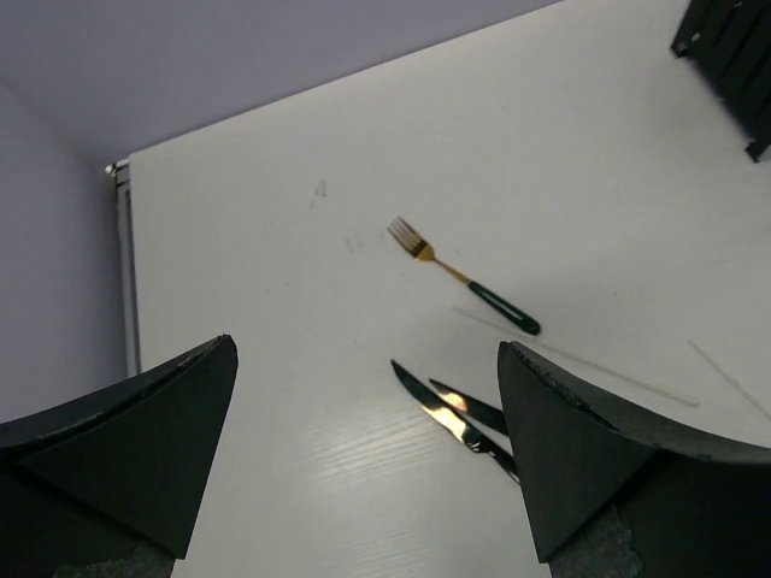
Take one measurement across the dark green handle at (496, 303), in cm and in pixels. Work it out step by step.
Actual span ≈ 8.4 cm
Edges: (468, 284), (539, 332)
Span in the image = √((539 - 468)² + (332 - 284)²) = 86 px
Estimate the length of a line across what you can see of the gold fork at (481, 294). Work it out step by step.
Actual span ≈ 19.6 cm
Edges: (390, 224), (533, 334)
Span in the image = √((533 - 390)² + (334 - 224)²) = 180 px
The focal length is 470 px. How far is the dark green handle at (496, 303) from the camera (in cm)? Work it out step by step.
Distance from the camera = focal length · actual span / span in the image = 470 · 8.4 / 86 = 45.9 cm
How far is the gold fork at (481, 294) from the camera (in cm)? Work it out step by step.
Distance from the camera = focal length · actual span / span in the image = 470 · 19.6 / 180 = 51.2 cm
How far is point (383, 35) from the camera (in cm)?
61.3
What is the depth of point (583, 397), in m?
0.095
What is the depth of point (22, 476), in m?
0.063
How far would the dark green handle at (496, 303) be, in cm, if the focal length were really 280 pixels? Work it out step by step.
Distance from the camera = focal length · actual span / span in the image = 280 · 8.4 / 86 = 27.3 cm
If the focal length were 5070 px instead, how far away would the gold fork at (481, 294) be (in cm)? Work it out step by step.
Distance from the camera = focal length · actual span / span in the image = 5070 · 19.6 / 180 = 552.1 cm
